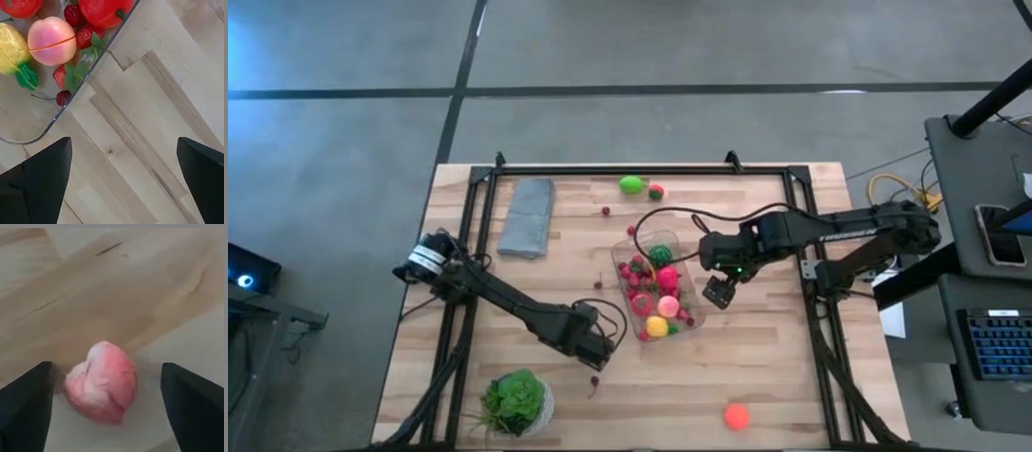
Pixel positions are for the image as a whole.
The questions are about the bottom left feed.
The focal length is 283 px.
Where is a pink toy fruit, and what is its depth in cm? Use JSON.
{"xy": [102, 386], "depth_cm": 9.7}
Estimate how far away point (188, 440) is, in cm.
8.5
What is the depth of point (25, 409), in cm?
7.0
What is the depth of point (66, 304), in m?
0.103
